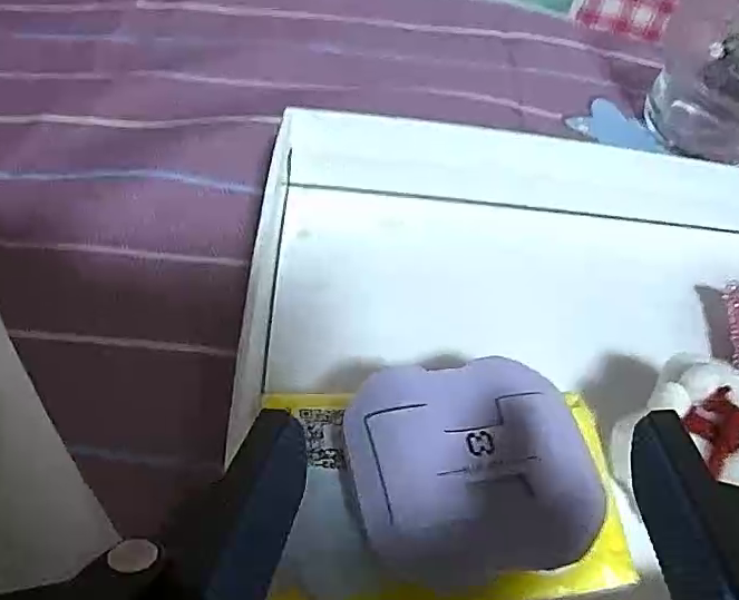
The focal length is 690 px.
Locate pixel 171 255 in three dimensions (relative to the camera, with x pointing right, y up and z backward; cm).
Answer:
(-7.6, 1.6, -25.5)

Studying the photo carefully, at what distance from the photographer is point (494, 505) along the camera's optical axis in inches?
6.26

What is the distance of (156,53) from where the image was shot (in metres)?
0.349

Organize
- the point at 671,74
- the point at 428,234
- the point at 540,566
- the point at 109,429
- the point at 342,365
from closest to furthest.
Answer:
1. the point at 540,566
2. the point at 109,429
3. the point at 342,365
4. the point at 428,234
5. the point at 671,74

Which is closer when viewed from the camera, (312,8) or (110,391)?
(110,391)

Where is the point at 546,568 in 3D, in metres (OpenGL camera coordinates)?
(0.042, -0.068, -0.158)

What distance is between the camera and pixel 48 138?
0.294 metres

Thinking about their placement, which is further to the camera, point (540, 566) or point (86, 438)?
point (86, 438)

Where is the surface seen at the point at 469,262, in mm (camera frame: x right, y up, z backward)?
(39, 15, -266)

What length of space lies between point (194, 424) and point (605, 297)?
16.3cm

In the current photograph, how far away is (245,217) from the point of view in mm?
273

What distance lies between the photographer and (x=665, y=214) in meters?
0.290

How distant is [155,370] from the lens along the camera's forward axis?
222 millimetres

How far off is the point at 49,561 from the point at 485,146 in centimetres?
21.8

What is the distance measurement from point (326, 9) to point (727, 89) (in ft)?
0.797

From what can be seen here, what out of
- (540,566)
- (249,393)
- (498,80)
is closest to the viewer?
(540,566)

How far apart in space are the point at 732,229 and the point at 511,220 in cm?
11.7

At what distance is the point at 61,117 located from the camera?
305 millimetres

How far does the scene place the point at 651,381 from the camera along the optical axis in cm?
23.7

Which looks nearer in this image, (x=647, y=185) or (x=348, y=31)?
(x=647, y=185)

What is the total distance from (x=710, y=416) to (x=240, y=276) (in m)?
0.169

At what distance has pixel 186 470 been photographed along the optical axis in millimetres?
200

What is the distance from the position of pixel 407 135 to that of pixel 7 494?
0.677 feet
